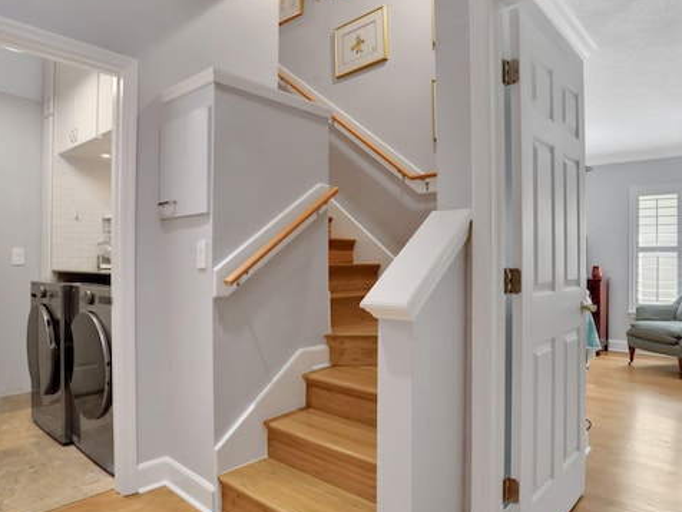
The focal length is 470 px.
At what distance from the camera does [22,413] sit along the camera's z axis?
3.58 meters

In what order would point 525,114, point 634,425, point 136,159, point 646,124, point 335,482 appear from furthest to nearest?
1. point 646,124
2. point 634,425
3. point 136,159
4. point 335,482
5. point 525,114

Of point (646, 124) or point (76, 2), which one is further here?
point (646, 124)

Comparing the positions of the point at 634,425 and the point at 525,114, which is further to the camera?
the point at 634,425

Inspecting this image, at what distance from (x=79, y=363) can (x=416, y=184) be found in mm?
2474

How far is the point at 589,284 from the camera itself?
5933 millimetres

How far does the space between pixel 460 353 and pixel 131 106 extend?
195 centimetres

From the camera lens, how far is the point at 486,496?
1.61 m

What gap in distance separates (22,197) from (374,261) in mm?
2879

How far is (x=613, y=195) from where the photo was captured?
608 cm

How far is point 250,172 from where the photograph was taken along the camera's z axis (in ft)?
7.55

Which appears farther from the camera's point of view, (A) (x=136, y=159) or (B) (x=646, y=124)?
(B) (x=646, y=124)

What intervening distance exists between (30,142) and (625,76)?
15.6 ft

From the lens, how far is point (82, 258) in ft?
13.1

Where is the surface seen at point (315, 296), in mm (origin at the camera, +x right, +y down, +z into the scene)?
(-135, 223, 2631)

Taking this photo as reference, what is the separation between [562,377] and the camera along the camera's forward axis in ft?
6.62

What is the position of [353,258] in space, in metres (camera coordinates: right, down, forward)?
(0.10, 0.02, 3.72)

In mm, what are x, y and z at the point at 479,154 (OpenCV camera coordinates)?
(484, -355, 1620)

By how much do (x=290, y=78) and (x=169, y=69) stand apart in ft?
6.66

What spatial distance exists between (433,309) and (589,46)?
250 centimetres

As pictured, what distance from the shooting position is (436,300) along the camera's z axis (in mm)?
1532

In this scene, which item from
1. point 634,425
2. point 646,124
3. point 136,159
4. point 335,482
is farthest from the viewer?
point 646,124

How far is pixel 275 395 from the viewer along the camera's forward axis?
7.92ft
